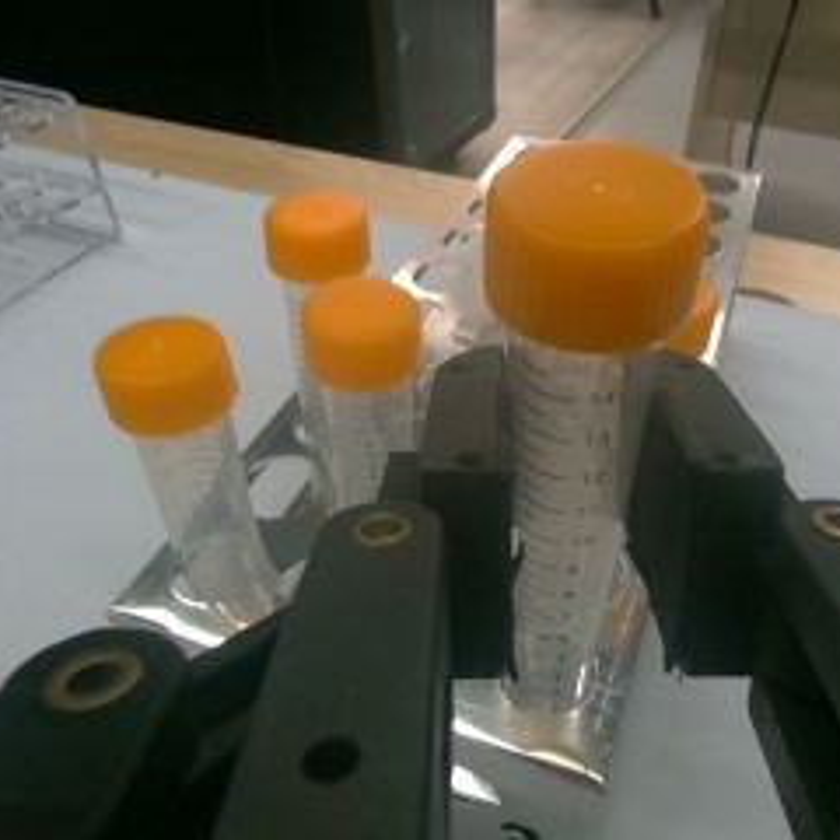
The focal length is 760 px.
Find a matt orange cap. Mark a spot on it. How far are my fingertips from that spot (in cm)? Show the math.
Where the fingertips would meet: pixel (573, 464), depth ≈ 11.2 cm
Matt orange cap: pixel (316, 222), depth ≈ 15.2 cm
Forward = object depth - fingertip depth = 15.2 - 11.2 = 4.0 cm
Right of the fingertips ≈ -4.8 cm
Down from the fingertips ≈ -4.6 cm
Total distance = sqrt(forward^2 + right^2 + down^2) = sqrt(4.0^2 + (-4.8)^2 + (-4.6)^2) = 7.8 cm
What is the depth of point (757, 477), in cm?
7.4
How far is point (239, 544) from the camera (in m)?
0.148
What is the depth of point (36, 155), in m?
0.464
